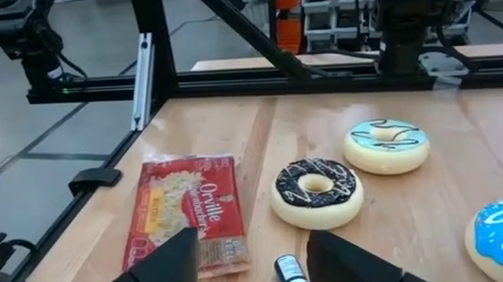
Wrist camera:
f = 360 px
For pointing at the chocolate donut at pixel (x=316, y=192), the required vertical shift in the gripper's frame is down.
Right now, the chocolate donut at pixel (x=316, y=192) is 21.5 cm from the gripper tips.
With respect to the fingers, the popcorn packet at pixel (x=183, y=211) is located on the left.
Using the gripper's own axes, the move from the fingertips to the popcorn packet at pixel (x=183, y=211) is 4.1 cm left, 8.9 cm down and 20.8 cm forward.
